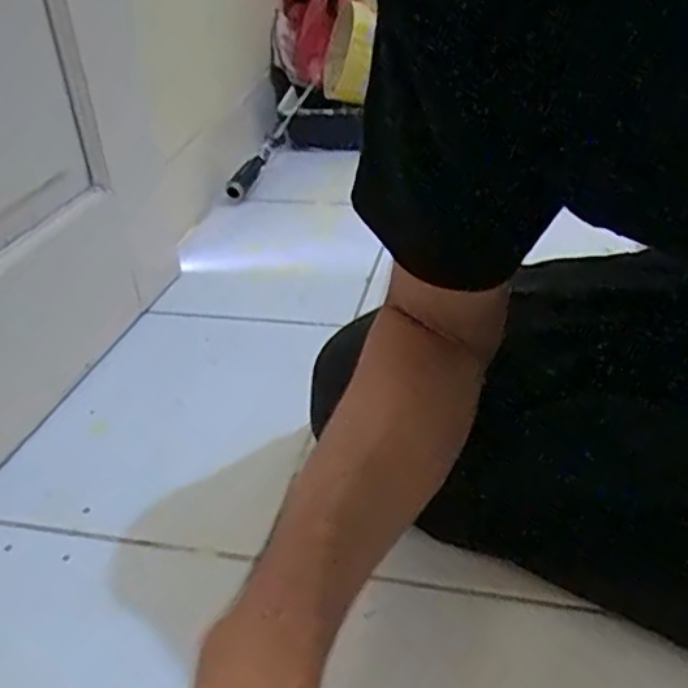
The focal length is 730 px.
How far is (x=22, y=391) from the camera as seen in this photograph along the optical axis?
61.6cm

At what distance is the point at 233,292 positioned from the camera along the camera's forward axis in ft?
2.670

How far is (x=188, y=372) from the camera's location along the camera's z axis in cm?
68.7

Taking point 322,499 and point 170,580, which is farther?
point 170,580

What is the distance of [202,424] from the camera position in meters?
0.633

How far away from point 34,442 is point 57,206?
203 mm

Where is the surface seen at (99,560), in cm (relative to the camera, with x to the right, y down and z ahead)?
(-17.3, 15.3, 51.4)

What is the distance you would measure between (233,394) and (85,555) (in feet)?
0.641

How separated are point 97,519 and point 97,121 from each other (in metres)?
0.353

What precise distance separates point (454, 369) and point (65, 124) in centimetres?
43.4

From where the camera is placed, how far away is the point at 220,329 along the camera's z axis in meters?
0.748

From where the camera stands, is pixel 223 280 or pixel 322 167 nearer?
pixel 223 280

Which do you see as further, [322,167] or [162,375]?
[322,167]

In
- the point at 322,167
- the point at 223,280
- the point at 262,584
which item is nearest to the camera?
the point at 262,584

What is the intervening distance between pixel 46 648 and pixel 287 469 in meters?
0.209

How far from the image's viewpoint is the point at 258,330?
0.740 m

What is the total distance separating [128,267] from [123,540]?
1.031 ft

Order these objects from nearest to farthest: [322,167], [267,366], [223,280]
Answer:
[267,366], [223,280], [322,167]

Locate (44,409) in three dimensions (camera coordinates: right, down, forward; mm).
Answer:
(-264, 58, 642)

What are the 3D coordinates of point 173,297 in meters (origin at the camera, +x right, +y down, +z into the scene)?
(-0.189, -0.052, 0.811)

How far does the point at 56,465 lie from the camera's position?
599mm

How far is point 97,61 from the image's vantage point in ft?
2.135

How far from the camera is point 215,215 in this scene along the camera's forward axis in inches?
37.97
